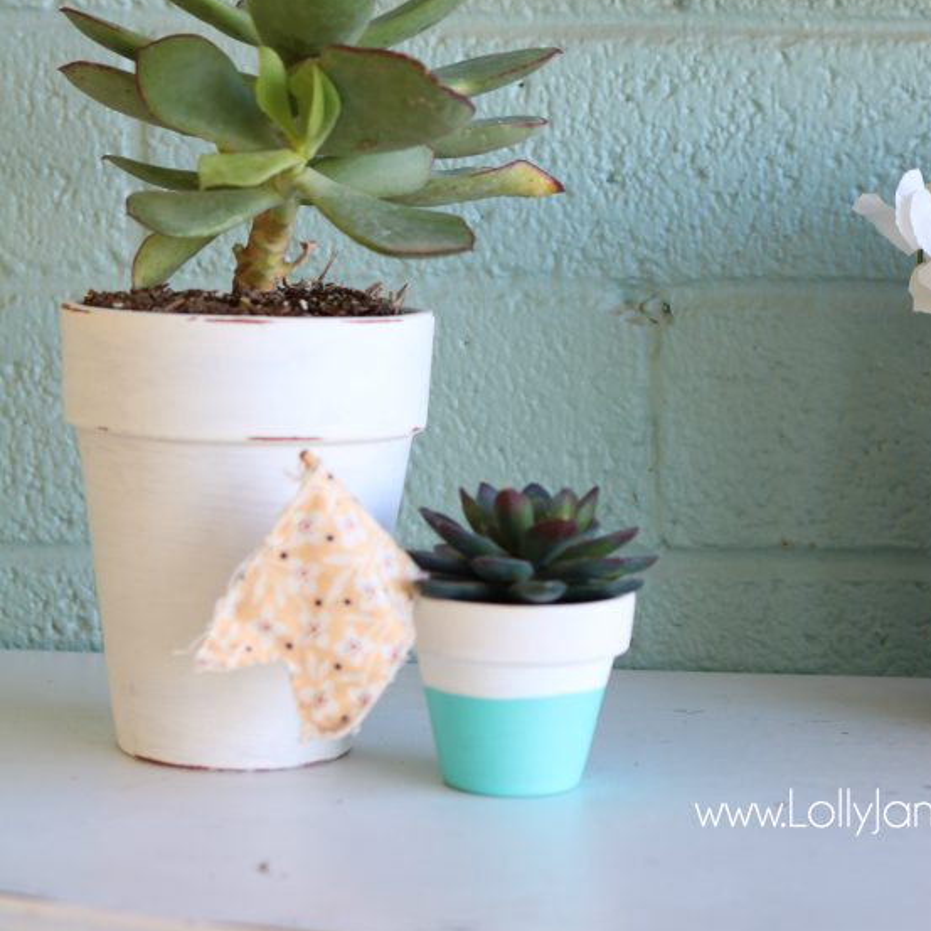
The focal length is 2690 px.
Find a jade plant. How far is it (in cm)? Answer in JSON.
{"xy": [307, 71], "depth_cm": 86.3}
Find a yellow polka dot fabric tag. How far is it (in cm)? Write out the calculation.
Position in the image: (320, 606)
Edges: (310, 738), (320, 462)
Size in pixels = sqrt((320 - 310)^2 + (738 - 462)^2) = 276 px
Real size: about 8.6 cm
Distance from the camera = focal length * real size / size in pixels = 2690 * 8.6 / 276 = 83.8 cm
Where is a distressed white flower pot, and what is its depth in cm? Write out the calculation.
Position in the image: (221, 495)
Edges: (154, 758), (266, 319)
Size in pixels = sqrt((266 - 154)^2 + (758 - 319)^2) = 453 px
Real size: about 14.7 cm
Distance from the camera = focal length * real size / size in pixels = 2690 * 14.7 / 453 = 87.3 cm
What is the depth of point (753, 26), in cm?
106.6
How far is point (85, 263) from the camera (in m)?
1.068
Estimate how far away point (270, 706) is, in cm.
87.5
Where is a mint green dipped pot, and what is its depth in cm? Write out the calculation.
Position in the image: (516, 689)
Edges: (441, 776), (627, 593)
Size in pixels = sqrt((627 - 441)^2 + (776 - 593)^2) = 261 px
Real size: about 8.2 cm
Distance from the camera = focal length * real size / size in pixels = 2690 * 8.2 / 261 = 84.5 cm
